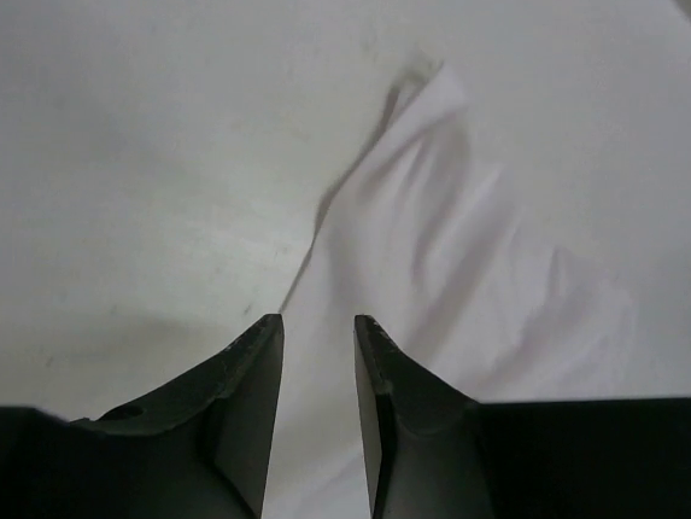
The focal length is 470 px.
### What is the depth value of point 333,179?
23.6 cm.

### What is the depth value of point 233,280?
20.6 cm.

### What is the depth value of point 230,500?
8.5 cm.

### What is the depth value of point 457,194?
28.2 cm.

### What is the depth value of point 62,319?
17.0 cm.

